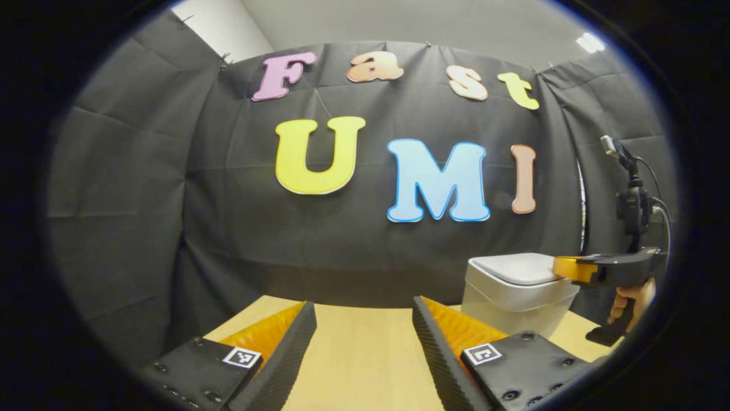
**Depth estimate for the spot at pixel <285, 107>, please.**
Around 71.5 cm

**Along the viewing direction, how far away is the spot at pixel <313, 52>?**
Around 72.0 cm

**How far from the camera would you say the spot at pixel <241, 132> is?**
Around 71.8 cm

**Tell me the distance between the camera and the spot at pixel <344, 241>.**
Around 69.2 cm

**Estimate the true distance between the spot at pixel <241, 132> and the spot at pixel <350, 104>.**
Around 46.0 cm

